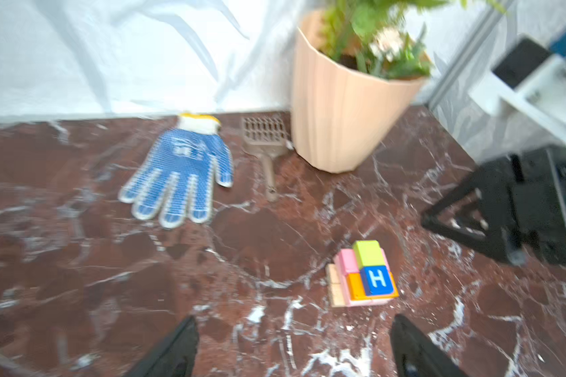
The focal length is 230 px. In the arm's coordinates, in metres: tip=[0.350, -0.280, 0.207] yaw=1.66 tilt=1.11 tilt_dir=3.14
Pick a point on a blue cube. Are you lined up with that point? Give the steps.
Blue cube: pixel (376, 278)
Going straight down, the gripper lands at: (257, 361)
Gap right in the picture: about 0.130 m
Gap up in the picture: about 0.073 m
Picture right, in the arm's axes = (cos(yaw), sin(yaw)) = (cos(1.66), sin(1.66)) = (-0.089, 0.996)
Picture up, in the arm's axes = (-sin(yaw), cos(yaw)) = (-0.996, -0.089)
Move = gap right * picture right + gap up * picture up = 0.130 * (-0.089, 0.996) + 0.073 * (-0.996, -0.089) = (-0.084, 0.123) m
New position = tip + move = (0.350, -0.280) + (-0.084, 0.123) = (0.266, -0.157) m
Length of the move = sqrt((-0.084)^2 + 0.123^2) = 0.149 m
Lined up (within 0.02 m)? 0.149 >= 0.02, so no
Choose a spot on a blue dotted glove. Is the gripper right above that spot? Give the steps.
Blue dotted glove: pixel (188, 158)
Going straight down, the gripper lands at: (257, 361)
Gap right in the picture: about -0.135 m
Gap up in the picture: about 0.266 m
Picture right, in the arm's axes = (cos(yaw), sin(yaw)) = (cos(1.66), sin(1.66)) = (-0.089, 0.996)
Picture up, in the arm's axes = (-sin(yaw), cos(yaw)) = (-0.996, -0.089)
Move = gap right * picture right + gap up * picture up = -0.135 * (-0.089, 0.996) + 0.266 * (-0.996, -0.089) = (-0.253, -0.158) m
New position = tip + move = (0.350, -0.280) + (-0.253, -0.158) = (0.097, -0.438) m
Length of the move = sqrt((-0.253)^2 + (-0.158)^2) = 0.298 m
Lined up (within 0.02 m)? 0.298 >= 0.02, so no
